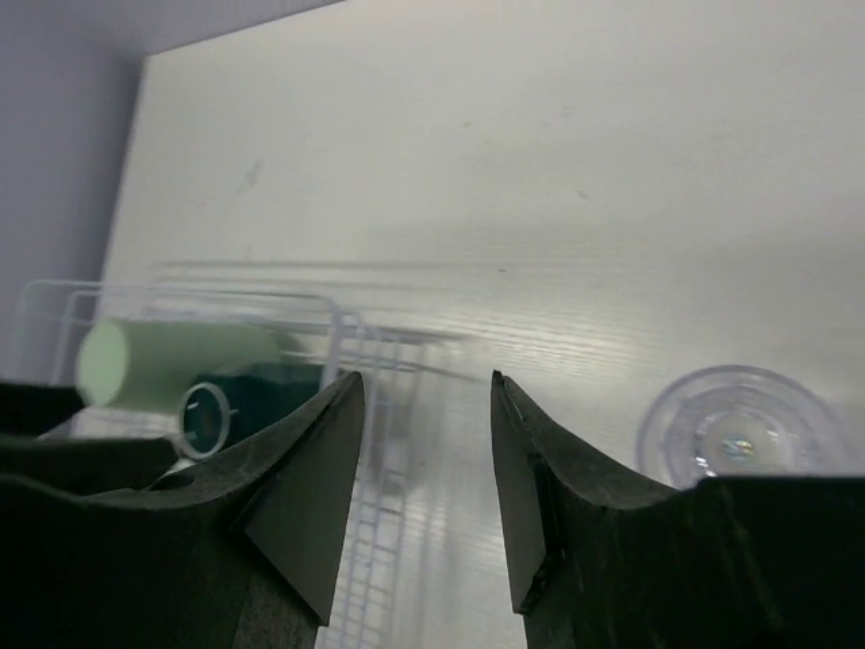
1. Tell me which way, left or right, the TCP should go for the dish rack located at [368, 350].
Left
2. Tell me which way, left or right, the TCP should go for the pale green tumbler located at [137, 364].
Left
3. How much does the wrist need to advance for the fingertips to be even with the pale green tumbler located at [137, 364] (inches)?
About 4.8in
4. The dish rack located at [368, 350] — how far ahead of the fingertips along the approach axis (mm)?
About 183mm
